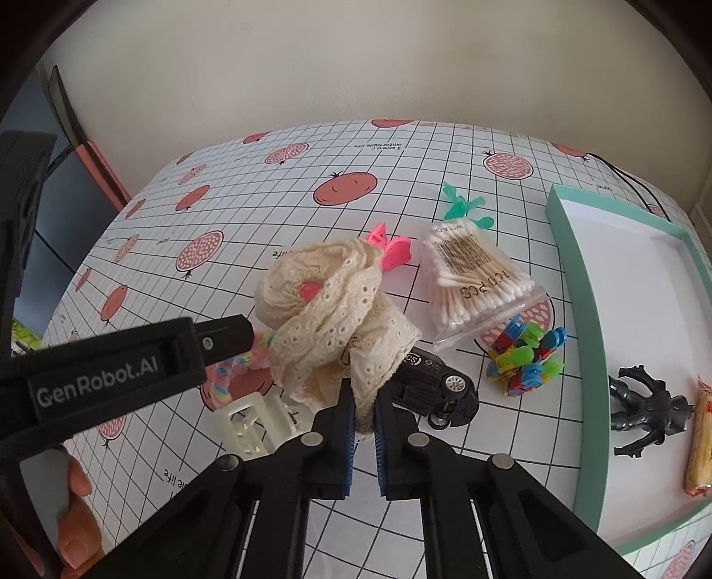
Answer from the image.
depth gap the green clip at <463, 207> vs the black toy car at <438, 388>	8.7cm.
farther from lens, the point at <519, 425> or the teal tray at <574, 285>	The teal tray at <574, 285>.
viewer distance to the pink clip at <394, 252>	19.2cm.
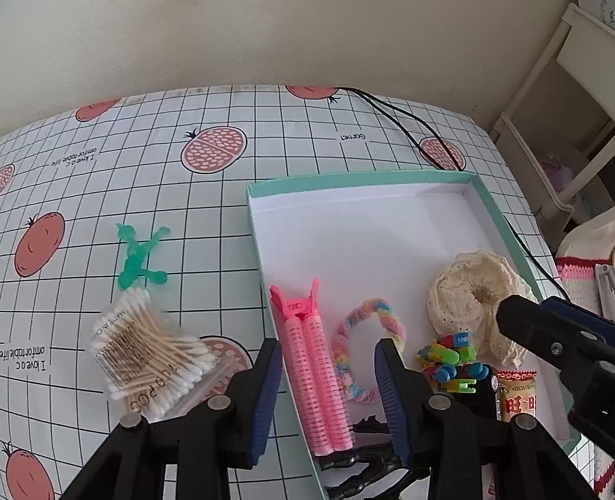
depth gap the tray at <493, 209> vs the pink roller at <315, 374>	9.5cm.
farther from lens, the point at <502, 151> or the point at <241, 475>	The point at <502, 151>.
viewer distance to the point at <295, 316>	17.5cm.
